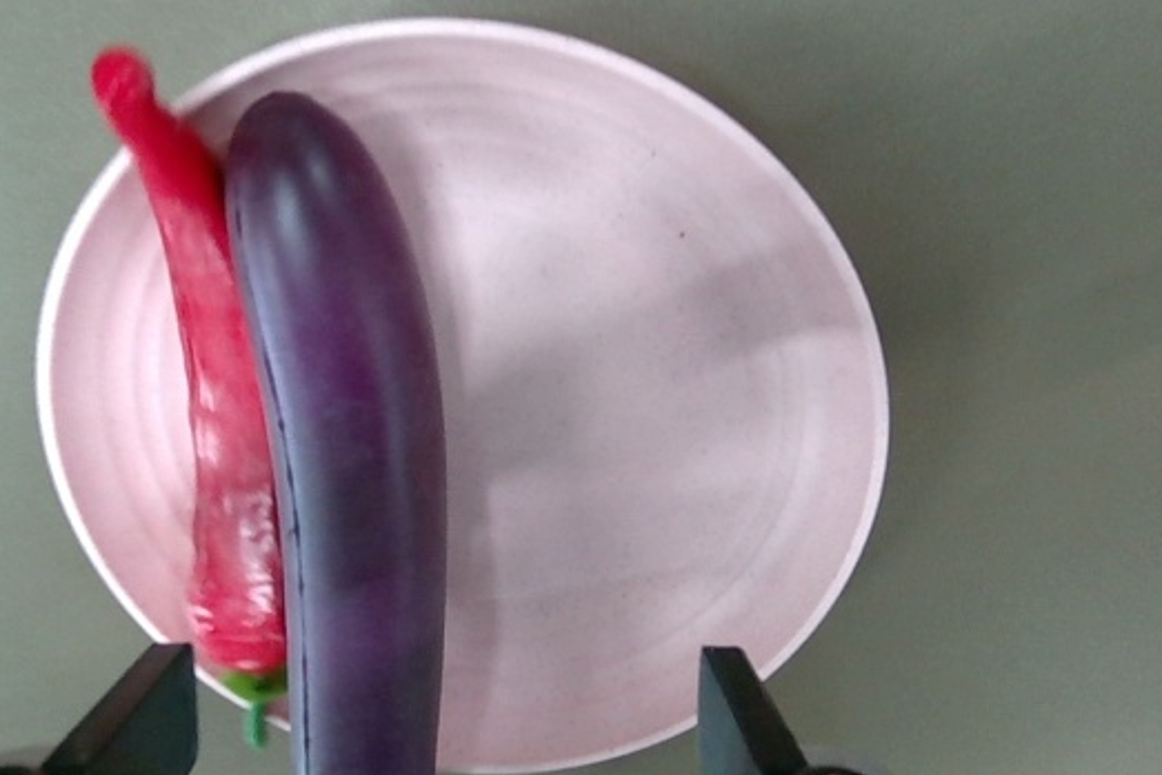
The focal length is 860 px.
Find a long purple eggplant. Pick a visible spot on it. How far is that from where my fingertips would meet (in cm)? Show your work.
Where the fingertips would meet: at (450, 665), depth ≈ 16.4 cm
Long purple eggplant: at (332, 292), depth ≈ 17.0 cm
Forward = object depth - fingertip depth = 17.0 - 16.4 = 0.6 cm
Right of the fingertips ≈ -2.4 cm
Down from the fingertips ≈ -7.2 cm
Total distance = √(forward² + right² + down²) = √(0.6² + (-2.4)² + (-7.2)²) = 7.6 cm
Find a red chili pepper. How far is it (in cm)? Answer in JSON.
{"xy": [238, 591], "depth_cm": 20.9}
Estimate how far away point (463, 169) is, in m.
0.192
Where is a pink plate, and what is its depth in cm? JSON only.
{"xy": [663, 363], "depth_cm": 20.5}
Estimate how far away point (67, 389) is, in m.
0.204
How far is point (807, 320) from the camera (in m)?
0.189
